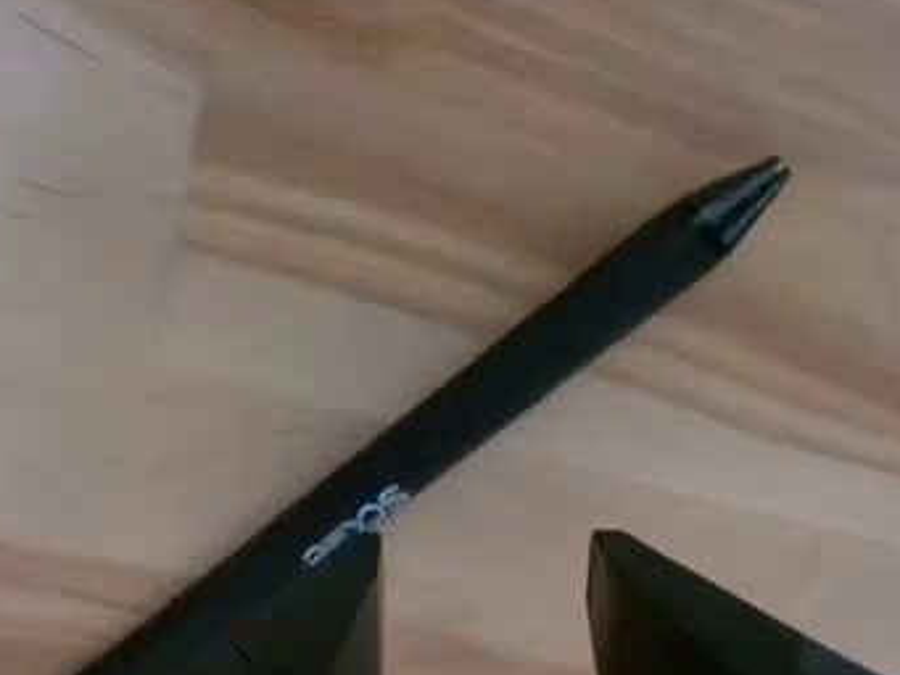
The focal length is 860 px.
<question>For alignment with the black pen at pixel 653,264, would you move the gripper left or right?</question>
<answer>right</answer>
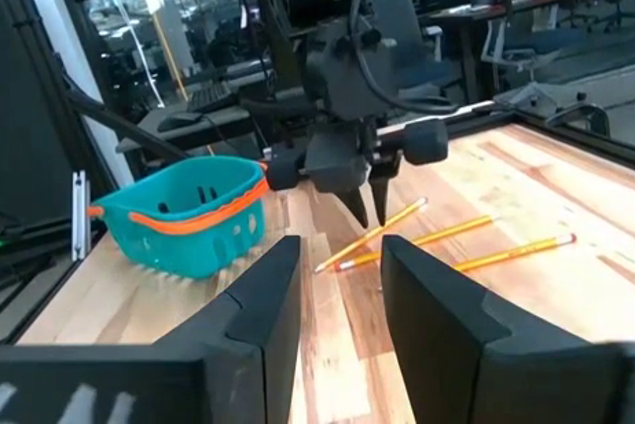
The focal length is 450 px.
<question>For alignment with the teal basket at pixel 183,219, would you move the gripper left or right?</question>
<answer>left</answer>
